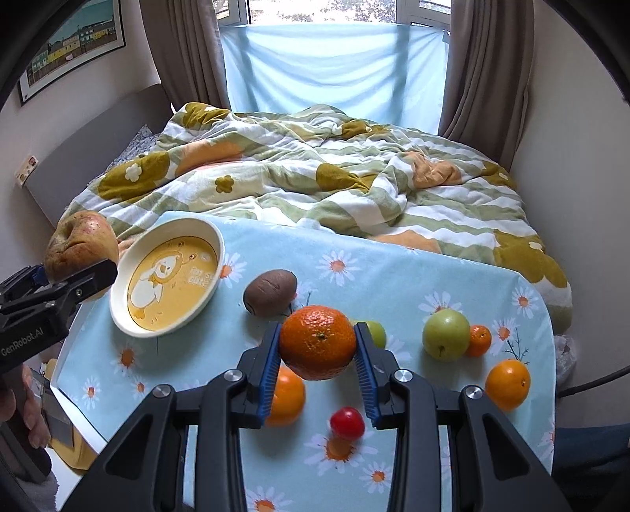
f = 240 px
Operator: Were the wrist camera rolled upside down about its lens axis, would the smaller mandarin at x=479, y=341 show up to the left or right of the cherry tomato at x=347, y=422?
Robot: Left.
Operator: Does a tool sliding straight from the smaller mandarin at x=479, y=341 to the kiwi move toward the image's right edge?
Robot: No.
